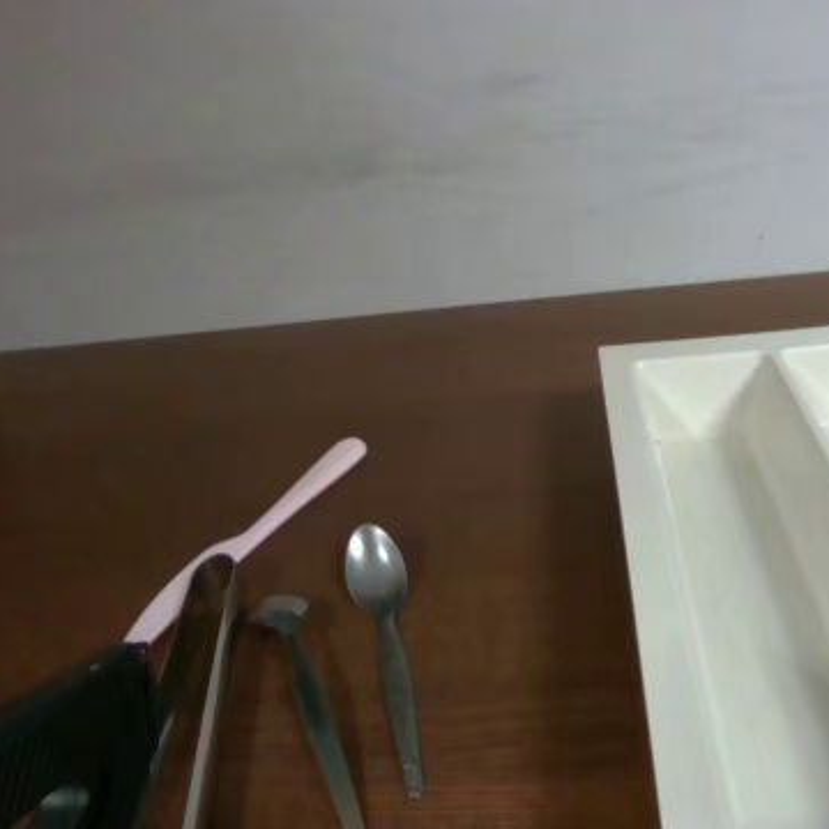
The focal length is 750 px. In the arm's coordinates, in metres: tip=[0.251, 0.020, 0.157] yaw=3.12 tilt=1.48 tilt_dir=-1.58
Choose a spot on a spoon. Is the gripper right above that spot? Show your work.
Spoon: at (371, 556)
Going straight down, the gripper lands: below the picture
Gap right in the picture ≈ -0.081 m
Gap up in the picture ≈ 0.187 m
Picture right, in the arm's axes = (cos(yaw), sin(yaw)) = (cos(3.12), sin(3.12)) = (-1.000, 0.022)
Picture up, in the arm's axes = (-sin(yaw), cos(yaw)) = (-0.022, -1.000)
Move = gap right × picture right + gap up × picture up = -0.081 × (-1.000, 0.022) + 0.187 × (-0.022, -1.000) = (0.077, -0.189) m
New position = tip + move = (0.251, 0.020) + (0.077, -0.189) = (0.328, -0.169) m
Distance to move = √(0.077² + (-0.189)²) = 0.204 m
Lined up (within 0.02 m)? 0.204 ≥ 0.02, so no
